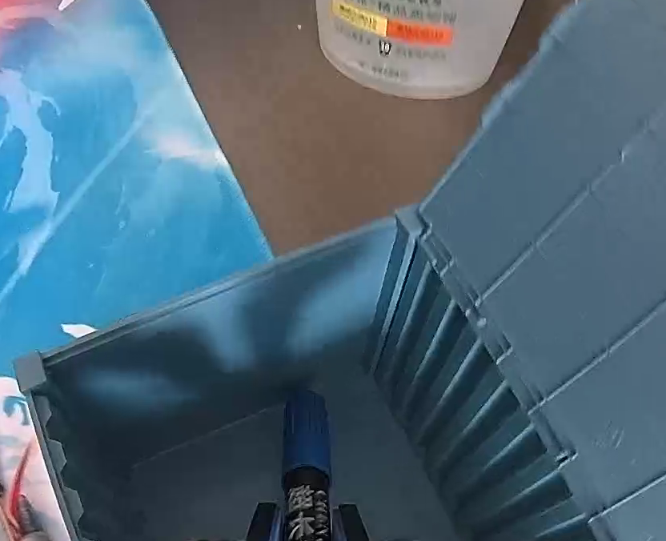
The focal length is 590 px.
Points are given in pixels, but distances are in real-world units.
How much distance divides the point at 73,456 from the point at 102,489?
0.87 inches

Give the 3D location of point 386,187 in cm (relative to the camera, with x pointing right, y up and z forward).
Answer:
(2.7, 4.2, 29.9)

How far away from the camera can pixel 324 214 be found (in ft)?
0.940

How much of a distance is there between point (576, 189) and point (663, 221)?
2.2 cm

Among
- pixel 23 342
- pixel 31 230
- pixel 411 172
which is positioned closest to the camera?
pixel 23 342

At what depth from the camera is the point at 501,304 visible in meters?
0.142

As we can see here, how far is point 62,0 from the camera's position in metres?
0.381

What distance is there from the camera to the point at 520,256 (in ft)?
0.450

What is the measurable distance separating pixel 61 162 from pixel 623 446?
0.961 ft

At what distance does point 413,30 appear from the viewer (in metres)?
0.296

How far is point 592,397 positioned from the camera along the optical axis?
0.123 m

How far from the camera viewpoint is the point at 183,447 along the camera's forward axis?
0.217 m

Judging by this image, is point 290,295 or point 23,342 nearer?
point 290,295

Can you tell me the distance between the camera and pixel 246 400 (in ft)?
0.701

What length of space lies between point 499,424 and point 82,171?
0.243m

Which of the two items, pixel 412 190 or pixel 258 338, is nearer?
pixel 258 338

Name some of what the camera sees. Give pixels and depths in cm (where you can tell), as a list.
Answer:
- black marker [306, 486]
- open blue crate [244, 358]: 18.3 cm

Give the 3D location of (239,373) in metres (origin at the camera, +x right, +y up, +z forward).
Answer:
(-0.030, -0.033, 0.190)
